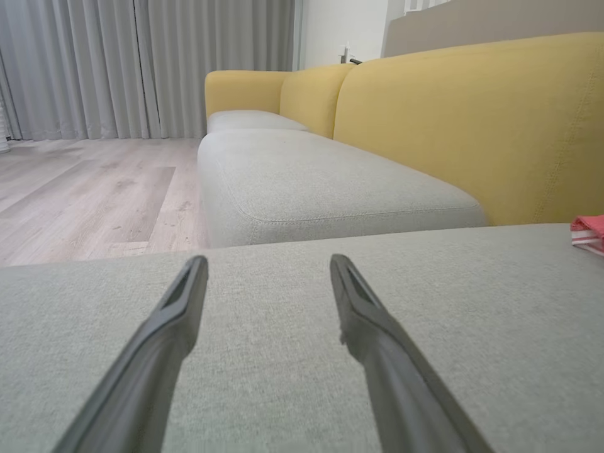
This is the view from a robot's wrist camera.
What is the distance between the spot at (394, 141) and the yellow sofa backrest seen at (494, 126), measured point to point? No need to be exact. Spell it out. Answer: Three hundred eighty-two millimetres
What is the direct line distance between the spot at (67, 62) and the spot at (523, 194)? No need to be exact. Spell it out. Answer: Three thousand six hundred twenty millimetres
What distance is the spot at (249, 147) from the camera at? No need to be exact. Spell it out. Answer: Nine hundred forty-seven millimetres
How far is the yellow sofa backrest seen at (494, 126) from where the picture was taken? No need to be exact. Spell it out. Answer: Seven hundred twenty-four millimetres
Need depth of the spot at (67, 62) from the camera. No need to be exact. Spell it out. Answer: Two thousand six hundred fifty-five millimetres
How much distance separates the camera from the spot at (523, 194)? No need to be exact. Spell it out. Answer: Six hundred seventy-one millimetres
